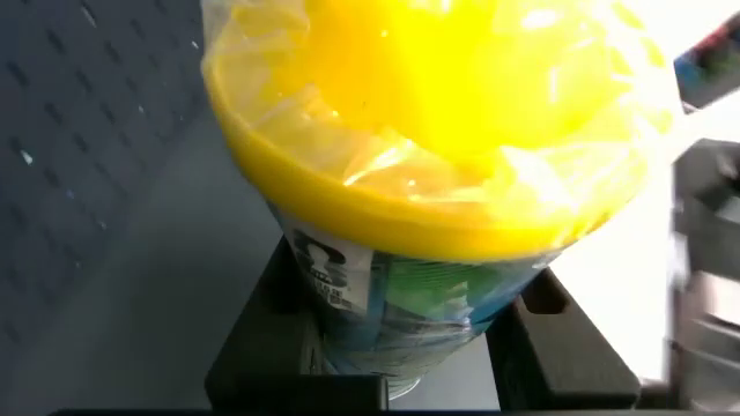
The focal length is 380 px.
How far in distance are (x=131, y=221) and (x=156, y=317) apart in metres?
0.07

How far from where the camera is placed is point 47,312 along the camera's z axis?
227 millimetres

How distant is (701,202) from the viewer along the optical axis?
1.501 ft

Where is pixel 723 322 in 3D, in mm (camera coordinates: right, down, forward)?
(358, 108, 383)

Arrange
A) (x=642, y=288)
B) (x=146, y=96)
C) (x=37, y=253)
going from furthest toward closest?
(x=642, y=288) → (x=146, y=96) → (x=37, y=253)

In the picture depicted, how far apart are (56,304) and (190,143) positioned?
141 millimetres

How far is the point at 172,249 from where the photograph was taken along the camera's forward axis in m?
0.26

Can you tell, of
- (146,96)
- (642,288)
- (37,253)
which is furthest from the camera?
(642,288)

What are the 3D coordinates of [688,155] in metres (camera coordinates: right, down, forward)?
(0.416, -0.078, 0.491)

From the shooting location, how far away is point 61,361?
0.22 m

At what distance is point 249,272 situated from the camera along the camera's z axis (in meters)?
0.25

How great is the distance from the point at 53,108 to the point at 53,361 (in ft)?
0.47

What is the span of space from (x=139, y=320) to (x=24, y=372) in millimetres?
61

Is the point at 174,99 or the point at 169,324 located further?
the point at 174,99

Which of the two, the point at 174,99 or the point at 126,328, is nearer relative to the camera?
the point at 126,328

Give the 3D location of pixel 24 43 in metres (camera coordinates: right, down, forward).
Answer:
(-0.162, -0.081, 0.179)

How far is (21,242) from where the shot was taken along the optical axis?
0.661ft

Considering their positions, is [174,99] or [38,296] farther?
[174,99]

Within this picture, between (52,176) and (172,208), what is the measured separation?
74 mm

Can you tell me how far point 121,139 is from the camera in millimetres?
249

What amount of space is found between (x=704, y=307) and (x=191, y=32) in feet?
1.79

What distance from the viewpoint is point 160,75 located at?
0.880 ft

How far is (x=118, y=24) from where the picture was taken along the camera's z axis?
0.23m
